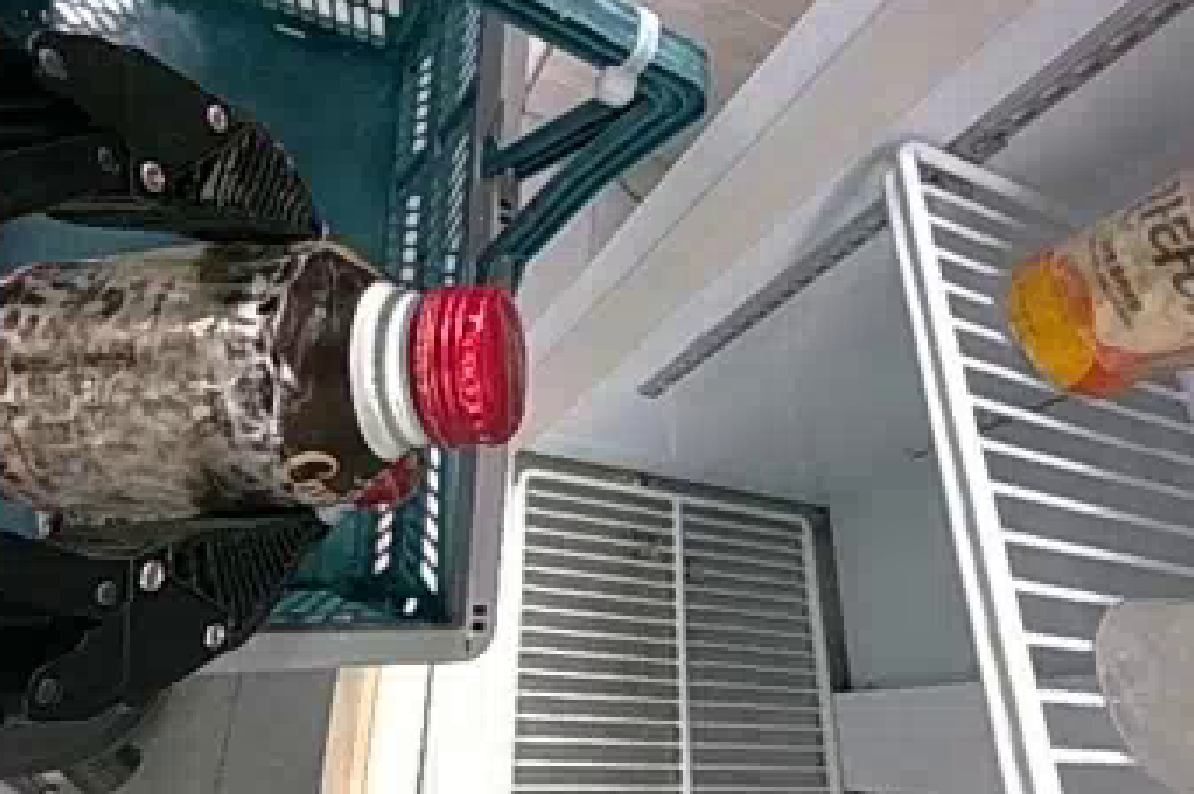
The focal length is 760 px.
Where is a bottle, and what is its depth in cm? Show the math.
Position in the image: (1153, 295)
Edges: (1141, 201), (1189, 365)
Size in pixels = sqrt((1189 - 1141)^2 + (365 - 201)^2) = 171 px
Actual size ≈ 6.1 cm
Depth = focal length * actual size / size in pixels = 760 * 6.1 / 171 = 27.1 cm
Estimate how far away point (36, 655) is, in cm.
11.2
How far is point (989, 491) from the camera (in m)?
0.26
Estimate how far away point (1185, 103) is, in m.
0.32
